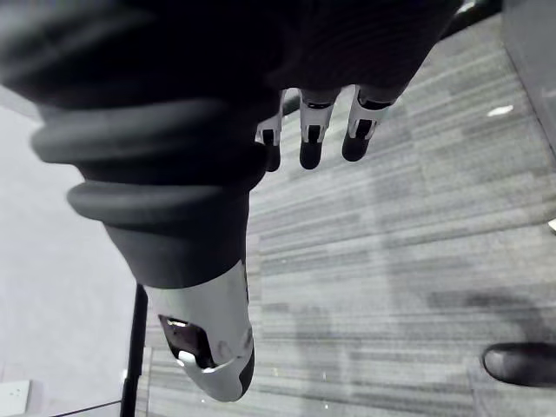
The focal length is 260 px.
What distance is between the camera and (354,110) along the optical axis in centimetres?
13.2

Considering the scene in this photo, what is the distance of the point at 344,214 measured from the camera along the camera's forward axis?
732mm

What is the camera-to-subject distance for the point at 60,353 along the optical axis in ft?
2.64

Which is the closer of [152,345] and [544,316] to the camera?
[544,316]

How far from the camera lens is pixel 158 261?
59 mm

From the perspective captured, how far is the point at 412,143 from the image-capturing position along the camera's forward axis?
683mm

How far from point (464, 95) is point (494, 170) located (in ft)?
0.70

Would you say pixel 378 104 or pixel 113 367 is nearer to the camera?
pixel 378 104

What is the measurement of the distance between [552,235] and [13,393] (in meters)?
1.35

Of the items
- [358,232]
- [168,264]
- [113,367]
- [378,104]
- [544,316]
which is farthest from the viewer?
[113,367]

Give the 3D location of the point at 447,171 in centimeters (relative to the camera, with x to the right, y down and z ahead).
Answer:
(41.9, -11.1, 61.9)

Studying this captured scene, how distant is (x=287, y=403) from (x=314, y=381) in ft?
0.31

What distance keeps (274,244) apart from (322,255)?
16.7cm

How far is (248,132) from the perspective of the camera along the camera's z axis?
56 millimetres

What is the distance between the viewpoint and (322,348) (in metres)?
0.66

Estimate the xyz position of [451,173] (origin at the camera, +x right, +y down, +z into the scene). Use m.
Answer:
(0.424, -0.106, 0.615)

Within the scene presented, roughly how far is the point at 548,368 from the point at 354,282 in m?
0.37

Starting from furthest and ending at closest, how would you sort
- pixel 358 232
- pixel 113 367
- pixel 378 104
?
pixel 113 367
pixel 358 232
pixel 378 104

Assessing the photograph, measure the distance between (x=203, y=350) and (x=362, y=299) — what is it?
2.116 feet

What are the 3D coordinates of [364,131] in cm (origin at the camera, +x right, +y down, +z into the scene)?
(5.3, -4.9, 14.7)

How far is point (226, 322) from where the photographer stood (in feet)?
0.24

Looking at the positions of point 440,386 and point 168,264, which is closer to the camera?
point 168,264

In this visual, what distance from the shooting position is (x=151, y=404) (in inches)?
36.36
